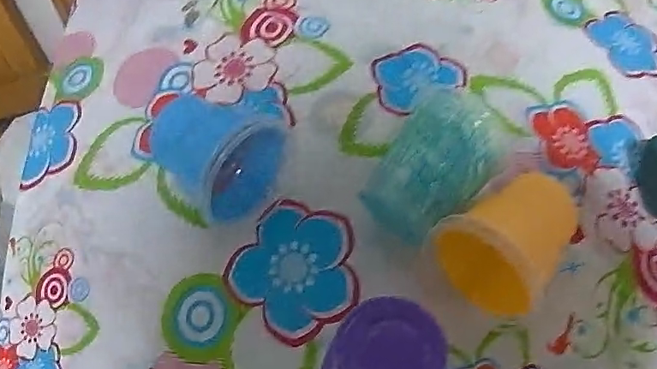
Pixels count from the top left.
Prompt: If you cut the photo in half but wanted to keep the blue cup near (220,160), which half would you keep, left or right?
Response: Left.

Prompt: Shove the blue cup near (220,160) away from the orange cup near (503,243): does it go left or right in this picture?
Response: Left.

